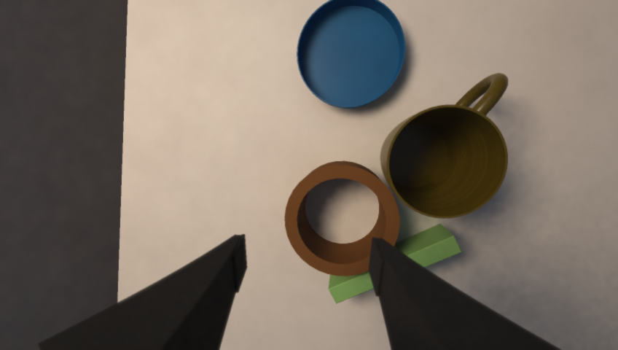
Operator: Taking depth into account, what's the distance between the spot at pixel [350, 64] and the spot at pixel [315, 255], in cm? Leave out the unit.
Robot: 18
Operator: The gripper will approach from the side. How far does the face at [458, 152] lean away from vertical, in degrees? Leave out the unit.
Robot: 7
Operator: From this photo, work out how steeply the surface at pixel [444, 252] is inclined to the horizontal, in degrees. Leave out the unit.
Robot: 0
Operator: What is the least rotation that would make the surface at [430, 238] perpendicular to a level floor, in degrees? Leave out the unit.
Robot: 0
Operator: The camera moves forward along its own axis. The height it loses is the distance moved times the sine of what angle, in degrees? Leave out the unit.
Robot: 79
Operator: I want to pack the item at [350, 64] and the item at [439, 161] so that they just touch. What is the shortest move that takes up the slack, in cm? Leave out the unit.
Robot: 3
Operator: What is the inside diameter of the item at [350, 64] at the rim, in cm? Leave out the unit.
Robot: 9
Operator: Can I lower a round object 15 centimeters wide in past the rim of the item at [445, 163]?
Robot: No.
